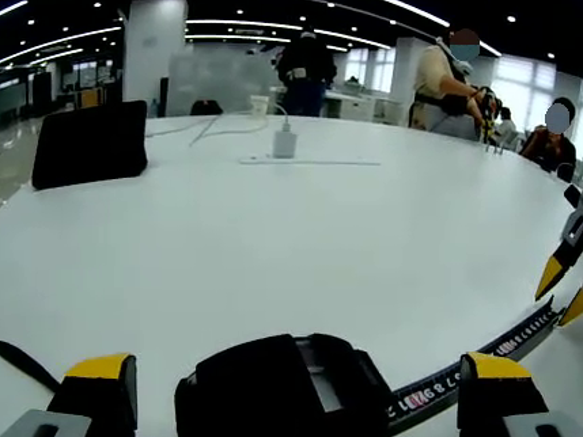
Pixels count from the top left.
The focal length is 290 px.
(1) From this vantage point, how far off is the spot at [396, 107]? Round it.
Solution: 197 inches
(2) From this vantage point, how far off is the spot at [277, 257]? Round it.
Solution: 11 inches
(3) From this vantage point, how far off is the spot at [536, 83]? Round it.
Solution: 134 inches
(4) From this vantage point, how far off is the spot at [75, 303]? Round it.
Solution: 7 inches
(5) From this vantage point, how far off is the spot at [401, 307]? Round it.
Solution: 9 inches
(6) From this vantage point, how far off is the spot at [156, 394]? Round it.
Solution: 5 inches
